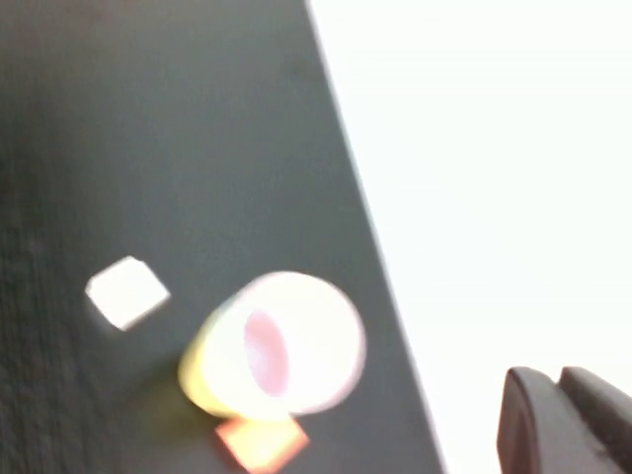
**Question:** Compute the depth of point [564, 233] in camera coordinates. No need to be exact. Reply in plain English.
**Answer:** The distance between the lens and point [564, 233] is 568 millimeters.

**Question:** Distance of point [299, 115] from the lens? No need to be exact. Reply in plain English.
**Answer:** The camera sees point [299, 115] at a depth of 611 millimeters.

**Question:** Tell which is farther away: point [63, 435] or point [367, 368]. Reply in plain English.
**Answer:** Comparing how far point [63, 435] and point [367, 368] are from the camera, the farther is point [367, 368].

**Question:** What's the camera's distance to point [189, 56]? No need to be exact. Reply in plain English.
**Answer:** The picture puts point [189, 56] at a depth of 569 millimeters.

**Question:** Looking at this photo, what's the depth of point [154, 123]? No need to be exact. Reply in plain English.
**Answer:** The distance from the camera to point [154, 123] is 524 millimeters.

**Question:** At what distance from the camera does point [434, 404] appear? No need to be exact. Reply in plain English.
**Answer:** The depth of point [434, 404] is 558 millimeters.

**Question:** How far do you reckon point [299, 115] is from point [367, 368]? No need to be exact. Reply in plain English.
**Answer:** The distance of point [299, 115] from point [367, 368] is about 263 millimeters.

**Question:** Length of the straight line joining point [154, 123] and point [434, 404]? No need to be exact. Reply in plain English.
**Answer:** Between point [154, 123] and point [434, 404], the distance is 360 millimeters.

